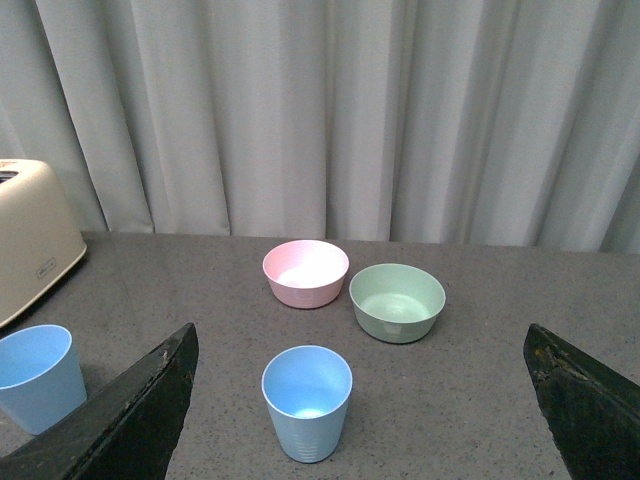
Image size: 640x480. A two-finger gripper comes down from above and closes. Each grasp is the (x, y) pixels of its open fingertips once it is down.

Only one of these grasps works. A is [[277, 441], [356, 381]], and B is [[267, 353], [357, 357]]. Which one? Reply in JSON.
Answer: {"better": "A", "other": "slips"}

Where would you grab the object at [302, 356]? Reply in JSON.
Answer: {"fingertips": [[255, 399], [358, 394]]}

